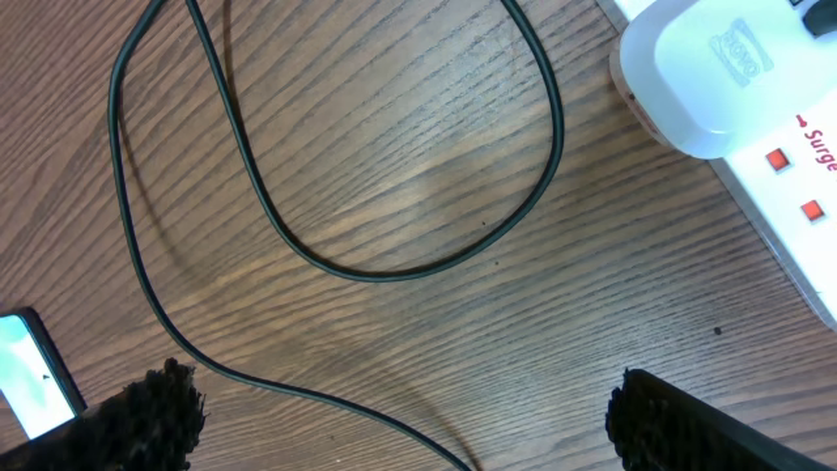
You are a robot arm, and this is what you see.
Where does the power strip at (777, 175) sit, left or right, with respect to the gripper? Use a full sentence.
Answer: Aligning the TCP with the power strip at (777, 175) requires a shift to the right.
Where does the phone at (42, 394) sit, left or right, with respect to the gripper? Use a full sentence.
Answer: Aligning the TCP with the phone at (42, 394) requires a shift to the left.
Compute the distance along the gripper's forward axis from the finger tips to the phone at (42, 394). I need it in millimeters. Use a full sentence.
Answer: In the pointing direction, the distance still to close between the jaws and the phone at (42, 394) is 173 millimeters.
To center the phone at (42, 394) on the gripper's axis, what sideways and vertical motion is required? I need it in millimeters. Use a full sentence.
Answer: Aligning the claw with the phone at (42, 394) in the gripper frame takes 292 millimeters left and 180 millimeters down.
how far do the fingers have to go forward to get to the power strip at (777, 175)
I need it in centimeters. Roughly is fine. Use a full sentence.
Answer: Depth-wise, along the approach, the power strip at (777, 175) lies in front of the fingers by 7 centimeters.
